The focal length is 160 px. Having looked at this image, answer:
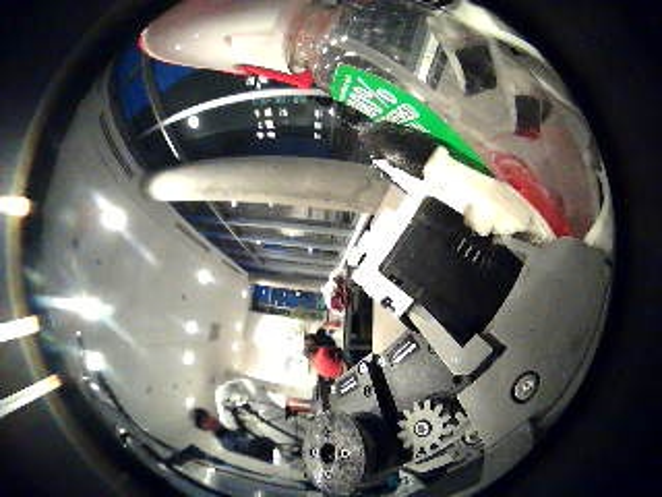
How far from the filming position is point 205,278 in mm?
3912

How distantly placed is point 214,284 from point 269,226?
2.97 meters

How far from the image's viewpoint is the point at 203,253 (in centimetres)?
384.1

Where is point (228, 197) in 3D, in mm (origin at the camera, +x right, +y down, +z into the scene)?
(-1290, -610, 1751)

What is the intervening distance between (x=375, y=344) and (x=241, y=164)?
6.912 ft

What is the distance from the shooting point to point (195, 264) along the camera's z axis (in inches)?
136.78

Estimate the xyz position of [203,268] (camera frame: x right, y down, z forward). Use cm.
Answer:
(-370.0, 67.5, 382.6)

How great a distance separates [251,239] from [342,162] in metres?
3.66

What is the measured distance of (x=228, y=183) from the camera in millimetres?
1589

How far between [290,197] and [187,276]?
12.468 ft

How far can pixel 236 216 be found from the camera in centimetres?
355.7

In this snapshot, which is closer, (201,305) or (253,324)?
(201,305)

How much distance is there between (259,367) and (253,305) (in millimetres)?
2852

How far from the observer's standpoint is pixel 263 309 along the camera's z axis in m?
6.71

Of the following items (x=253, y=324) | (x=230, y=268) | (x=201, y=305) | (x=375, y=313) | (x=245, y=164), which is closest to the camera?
(x=375, y=313)

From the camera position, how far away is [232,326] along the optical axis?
16.979ft

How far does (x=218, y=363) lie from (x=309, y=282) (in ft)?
15.69

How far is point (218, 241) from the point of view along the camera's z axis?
4796 millimetres

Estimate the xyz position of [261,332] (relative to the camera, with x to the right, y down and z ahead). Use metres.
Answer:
(-2.975, 3.836, 6.037)

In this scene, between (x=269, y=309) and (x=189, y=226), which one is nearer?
(x=189, y=226)

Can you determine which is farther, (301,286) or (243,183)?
(301,286)

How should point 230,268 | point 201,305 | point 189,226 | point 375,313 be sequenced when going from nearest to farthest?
point 375,313 < point 189,226 < point 201,305 < point 230,268

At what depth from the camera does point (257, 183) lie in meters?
1.60
